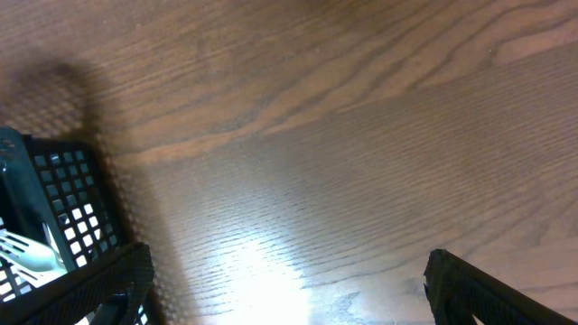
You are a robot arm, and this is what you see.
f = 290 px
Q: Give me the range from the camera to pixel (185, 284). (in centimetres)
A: 30.7 cm
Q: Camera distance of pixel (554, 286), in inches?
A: 11.3 in
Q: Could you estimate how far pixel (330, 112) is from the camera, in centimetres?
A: 27.6 cm
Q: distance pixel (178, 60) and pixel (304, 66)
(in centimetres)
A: 12.0 cm
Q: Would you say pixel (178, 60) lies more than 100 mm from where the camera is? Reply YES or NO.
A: YES
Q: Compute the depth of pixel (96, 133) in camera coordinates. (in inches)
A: 11.4 in
